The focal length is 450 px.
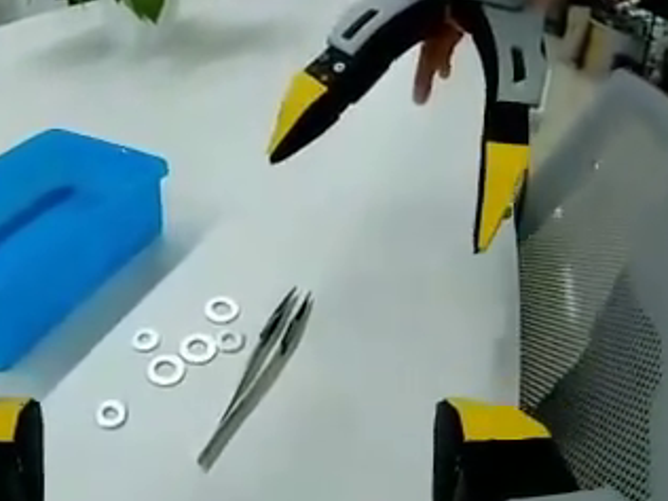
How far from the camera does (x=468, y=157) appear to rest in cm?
45.6

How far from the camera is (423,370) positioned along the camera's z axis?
0.772 ft

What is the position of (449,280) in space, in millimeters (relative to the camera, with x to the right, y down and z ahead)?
(79, 21, 296)

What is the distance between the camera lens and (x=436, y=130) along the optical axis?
0.503 m

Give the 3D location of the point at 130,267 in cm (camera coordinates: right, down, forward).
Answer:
(-12.6, 1.2, 25.9)

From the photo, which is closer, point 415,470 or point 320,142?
point 415,470

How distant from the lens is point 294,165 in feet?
1.278

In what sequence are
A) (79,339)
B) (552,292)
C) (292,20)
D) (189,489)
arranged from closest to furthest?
(189,489) < (79,339) < (552,292) < (292,20)

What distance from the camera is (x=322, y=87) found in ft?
0.705

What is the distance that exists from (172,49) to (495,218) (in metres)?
0.648

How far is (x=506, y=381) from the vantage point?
0.234 meters

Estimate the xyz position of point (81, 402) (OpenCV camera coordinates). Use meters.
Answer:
(-0.116, 0.077, 0.181)

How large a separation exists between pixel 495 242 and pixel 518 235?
62 mm

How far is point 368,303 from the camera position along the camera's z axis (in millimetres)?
270

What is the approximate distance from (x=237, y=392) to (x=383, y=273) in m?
0.128

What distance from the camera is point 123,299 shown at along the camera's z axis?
0.239 meters

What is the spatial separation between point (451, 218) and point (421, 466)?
215mm

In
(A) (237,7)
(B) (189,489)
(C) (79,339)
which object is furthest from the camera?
(A) (237,7)

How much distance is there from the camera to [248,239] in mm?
300

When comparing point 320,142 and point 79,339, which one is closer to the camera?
point 79,339

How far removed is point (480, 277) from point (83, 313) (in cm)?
25.7

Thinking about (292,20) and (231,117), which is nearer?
(231,117)

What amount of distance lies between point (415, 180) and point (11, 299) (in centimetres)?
33.1
